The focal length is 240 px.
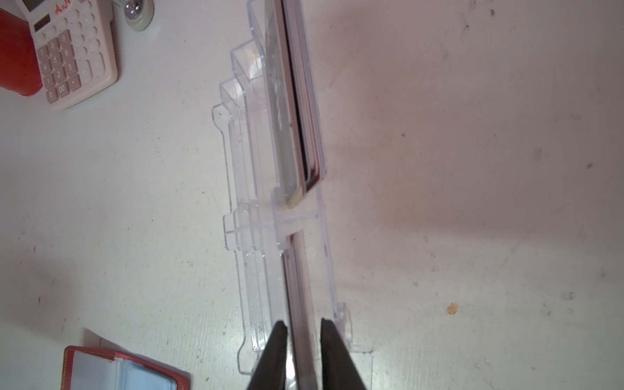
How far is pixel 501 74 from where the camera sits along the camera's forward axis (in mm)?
170

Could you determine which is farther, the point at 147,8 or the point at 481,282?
the point at 147,8

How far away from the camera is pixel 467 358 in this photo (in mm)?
162

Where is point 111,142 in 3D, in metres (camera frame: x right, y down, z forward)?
(-0.238, -0.059, 0.270)

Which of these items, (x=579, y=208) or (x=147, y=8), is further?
(x=147, y=8)

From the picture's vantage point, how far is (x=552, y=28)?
0.165m

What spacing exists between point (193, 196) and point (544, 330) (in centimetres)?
28.6

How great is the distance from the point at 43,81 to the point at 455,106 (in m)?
0.464

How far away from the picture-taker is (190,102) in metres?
0.241

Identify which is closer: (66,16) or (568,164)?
(568,164)

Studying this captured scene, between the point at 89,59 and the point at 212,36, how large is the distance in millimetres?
158

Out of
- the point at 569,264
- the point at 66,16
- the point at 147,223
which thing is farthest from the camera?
the point at 66,16

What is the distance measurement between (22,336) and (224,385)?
0.320 metres

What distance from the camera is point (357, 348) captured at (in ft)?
0.593

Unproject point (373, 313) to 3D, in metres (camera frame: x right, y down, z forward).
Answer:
(0.045, 0.084, 0.180)

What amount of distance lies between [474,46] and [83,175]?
1.376 feet

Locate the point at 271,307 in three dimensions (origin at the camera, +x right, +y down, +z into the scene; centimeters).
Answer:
(-3.6, 9.1, 20.2)

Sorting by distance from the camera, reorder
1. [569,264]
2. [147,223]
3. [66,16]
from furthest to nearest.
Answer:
[66,16], [147,223], [569,264]

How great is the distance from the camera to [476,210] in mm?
168

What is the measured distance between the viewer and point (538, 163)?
0.161 m

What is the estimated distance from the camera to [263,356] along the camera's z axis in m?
0.073

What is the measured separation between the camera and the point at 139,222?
0.249 m

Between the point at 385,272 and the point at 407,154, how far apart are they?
8.5 centimetres
